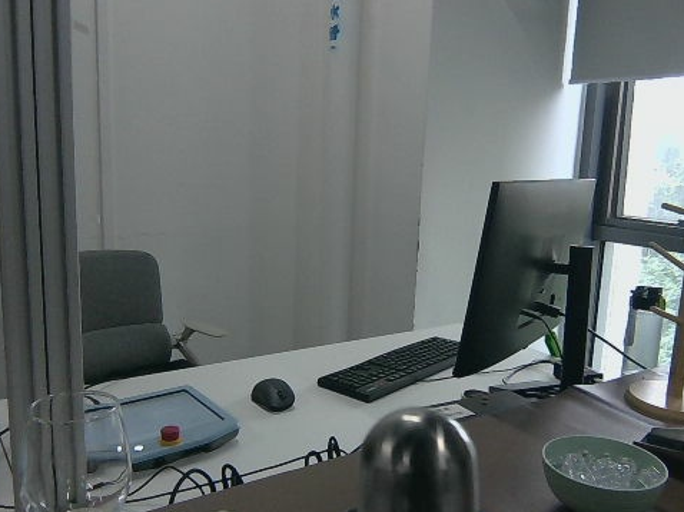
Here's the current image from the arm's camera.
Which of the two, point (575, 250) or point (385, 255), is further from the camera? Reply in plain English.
Ranking point (575, 250) and point (385, 255) by depth, the farther comes out as point (385, 255).
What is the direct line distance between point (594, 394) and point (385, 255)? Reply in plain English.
A string stretched from point (594, 394) to point (385, 255) would measure 160.3 cm.
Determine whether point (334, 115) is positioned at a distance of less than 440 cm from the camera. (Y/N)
Y
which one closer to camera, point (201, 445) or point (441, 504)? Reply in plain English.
Point (201, 445) and point (441, 504) differ in depth, and the closer of them is point (441, 504).
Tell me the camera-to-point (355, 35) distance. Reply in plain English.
The distance between the lens and point (355, 35) is 270.2 cm.
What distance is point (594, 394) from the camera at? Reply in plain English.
Point (594, 394) has a depth from the camera of 109.3 cm.
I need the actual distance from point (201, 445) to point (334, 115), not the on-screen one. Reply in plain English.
As the crow flies, point (201, 445) to point (334, 115) is 193.8 cm.
